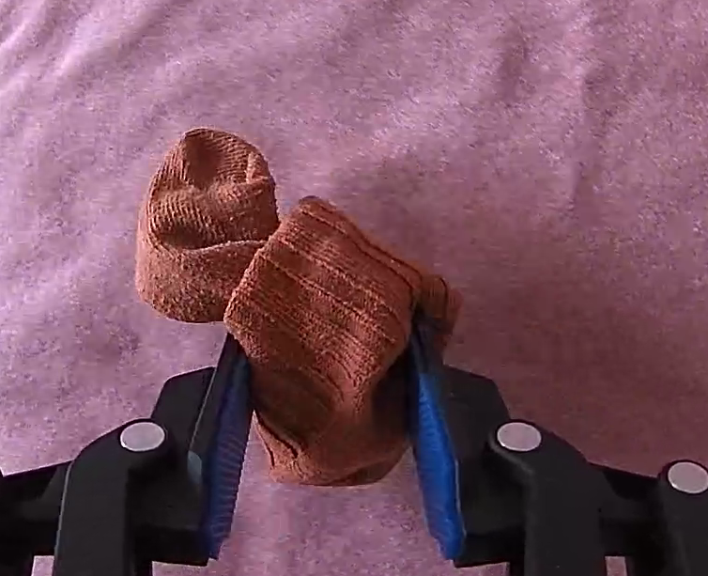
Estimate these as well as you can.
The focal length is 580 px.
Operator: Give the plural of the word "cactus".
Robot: Cacti or cactuses
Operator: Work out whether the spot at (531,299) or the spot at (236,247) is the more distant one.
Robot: The spot at (531,299).
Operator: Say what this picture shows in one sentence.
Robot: The picture shows a black and blue gripper holding a bunched-up orange-brown knitted item, likely a sock, over a pink cloth.
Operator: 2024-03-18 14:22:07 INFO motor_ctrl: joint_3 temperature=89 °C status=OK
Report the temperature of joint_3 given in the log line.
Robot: The temperature of joint_3 is 89 °C.
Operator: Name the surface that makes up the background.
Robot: The background is a soft, slightly wrinkled pinkish-purple cloth.
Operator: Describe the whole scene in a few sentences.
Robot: A black gripper with blue ridged pads is closed around an orange-brown knitted item that looks like a sock. The ribbed part is between the jaws, and a rounded, bunched-up part sits to the upper left. Everything is over a soft pinkish-purple cloth with a few gentle wrinkles.
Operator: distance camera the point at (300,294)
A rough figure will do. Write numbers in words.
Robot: Four inches.
